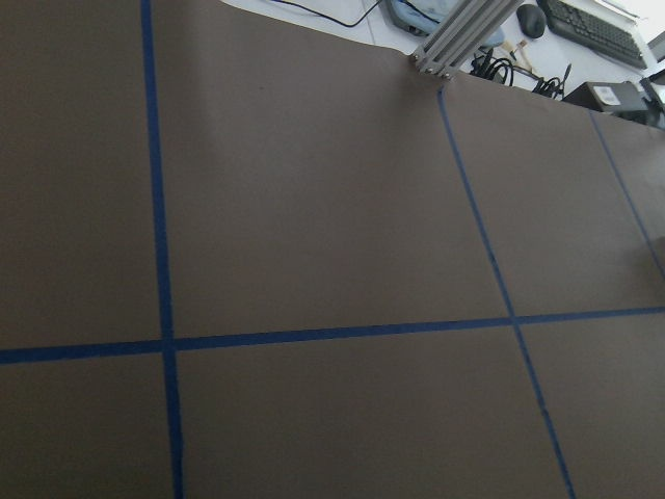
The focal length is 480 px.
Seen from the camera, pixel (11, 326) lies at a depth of 34.1 cm.
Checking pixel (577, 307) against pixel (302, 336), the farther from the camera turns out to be pixel (577, 307).
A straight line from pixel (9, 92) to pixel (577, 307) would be 76.7 cm long.
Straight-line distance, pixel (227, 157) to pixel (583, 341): 57.8 cm.
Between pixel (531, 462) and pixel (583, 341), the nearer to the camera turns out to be pixel (531, 462).
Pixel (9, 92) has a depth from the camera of 40.5 cm.
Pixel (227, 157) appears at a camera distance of 50.1 cm.
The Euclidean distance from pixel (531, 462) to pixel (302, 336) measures 31.9 cm.
